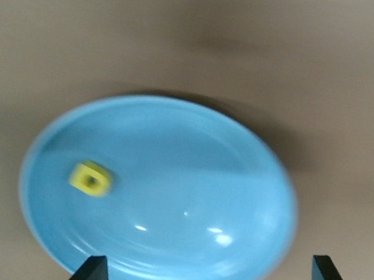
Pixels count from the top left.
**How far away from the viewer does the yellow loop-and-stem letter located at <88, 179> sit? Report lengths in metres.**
0.261 m.

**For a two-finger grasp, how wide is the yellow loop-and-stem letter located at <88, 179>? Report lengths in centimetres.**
2.9 cm.

